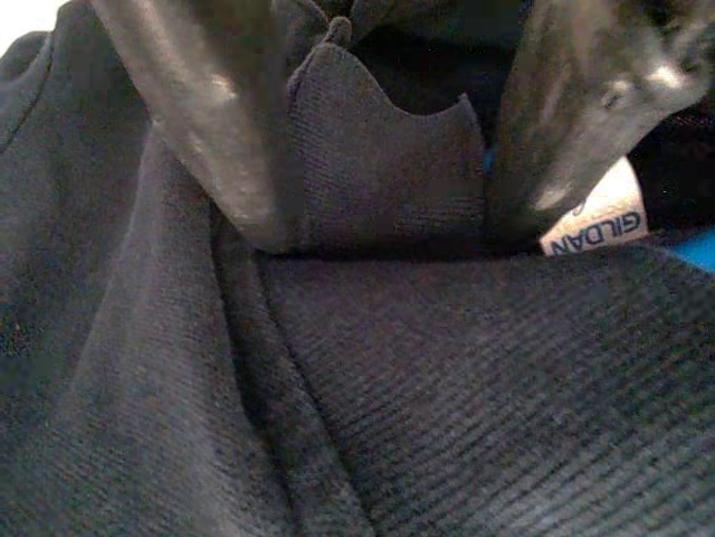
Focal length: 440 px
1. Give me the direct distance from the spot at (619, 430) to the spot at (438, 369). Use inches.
Roughly 1.0in.
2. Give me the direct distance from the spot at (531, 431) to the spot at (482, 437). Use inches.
Roughly 0.3in.
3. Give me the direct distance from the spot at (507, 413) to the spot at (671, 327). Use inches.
Roughly 1.1in.
